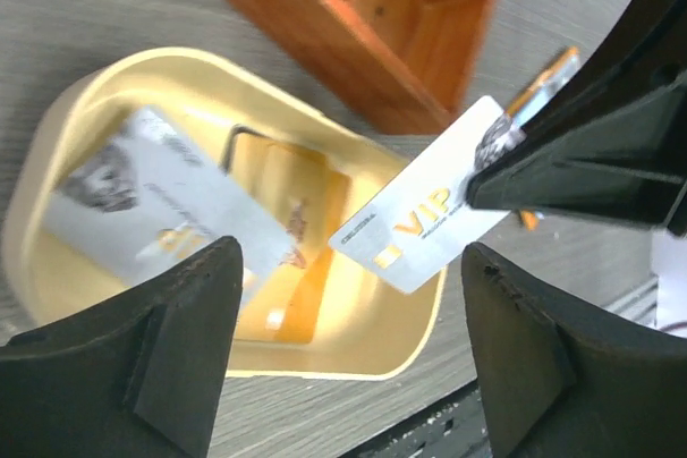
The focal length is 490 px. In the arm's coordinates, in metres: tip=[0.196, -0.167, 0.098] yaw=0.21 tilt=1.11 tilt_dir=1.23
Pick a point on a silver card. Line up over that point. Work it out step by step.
Silver card: pixel (157, 210)
Spot straight below the gripper: (218, 232)
Offset right in the picture ≈ -0.025 m
Offset up in the picture ≈ 0.011 m
Picture right, in the arm's axes = (cos(yaw), sin(yaw)) = (cos(0.21), sin(0.21)) = (0.978, 0.208)
Picture up, in the arm's axes = (-sin(yaw), cos(yaw)) = (-0.208, 0.978)
Move = offset right × picture right + offset up × picture up = -0.025 × (0.978, 0.208) + 0.011 × (-0.208, 0.978) = (-0.027, 0.006) m
Goal = tip + move = (0.196, -0.167) + (-0.027, 0.006) = (0.169, -0.161) m
Distance to move = √((-0.027)² + 0.006²) = 0.028 m
Already lined up (within 0.02 m)? 0.028 ≥ 0.02, so no
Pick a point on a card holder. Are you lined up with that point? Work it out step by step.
Card holder: pixel (47, 158)
Spot straight below the gripper: (218, 232)
Offset right in the picture ≈ -0.070 m
Offset up in the picture ≈ 0.026 m
Picture right, in the arm's axes = (cos(yaw), sin(yaw)) = (cos(0.21), sin(0.21)) = (0.978, 0.208)
Picture up, in the arm's axes = (-sin(yaw), cos(yaw)) = (-0.208, 0.978)
Move = offset right × picture right + offset up × picture up = -0.070 × (0.978, 0.208) + 0.026 × (-0.208, 0.978) = (-0.074, 0.011) m
Goal = tip + move = (0.196, -0.167) + (-0.074, 0.011) = (0.122, -0.156) m
Distance to move = √((-0.074)² + 0.011²) = 0.075 m
Lined up (within 0.02 m)? 0.075 ≥ 0.02, so no
